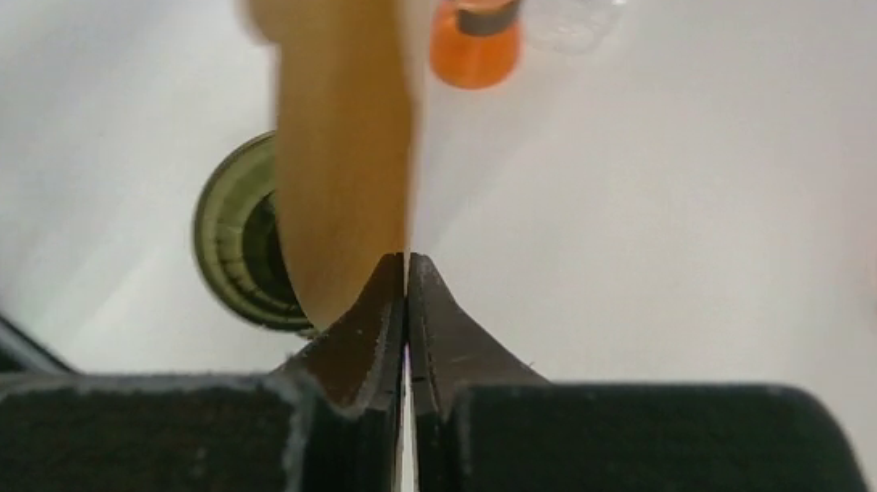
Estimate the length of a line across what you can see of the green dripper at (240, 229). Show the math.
Physical span ≈ 8.7 cm
Edges: (226, 157), (260, 326)
Apparent span = √((260 - 226)² + (326 - 157)²) = 172 px
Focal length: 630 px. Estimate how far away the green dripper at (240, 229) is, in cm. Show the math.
Distance = focal length · physical span / apparent span = 630 · 8.7 / 172 = 31.9 cm
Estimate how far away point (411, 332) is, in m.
0.100
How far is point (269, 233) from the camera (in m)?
0.358
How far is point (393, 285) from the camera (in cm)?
12.0
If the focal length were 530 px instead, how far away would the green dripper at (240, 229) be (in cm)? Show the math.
Distance = focal length · physical span / apparent span = 530 · 8.7 / 172 = 26.8 cm
